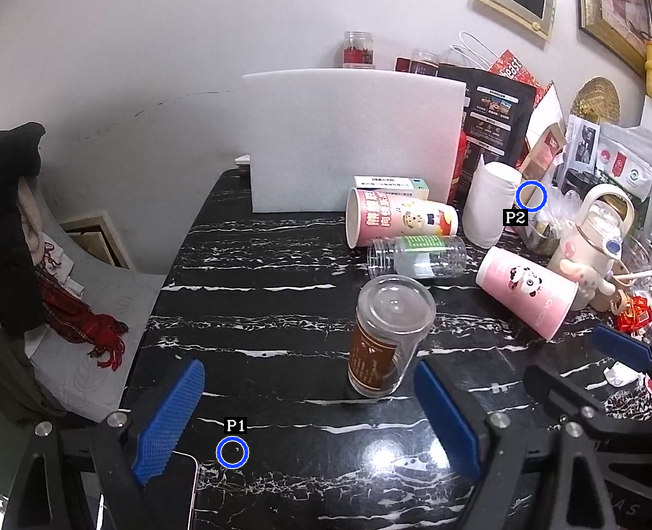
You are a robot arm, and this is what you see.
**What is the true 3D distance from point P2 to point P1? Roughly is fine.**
Around 62 cm.

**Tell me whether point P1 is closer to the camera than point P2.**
Yep.

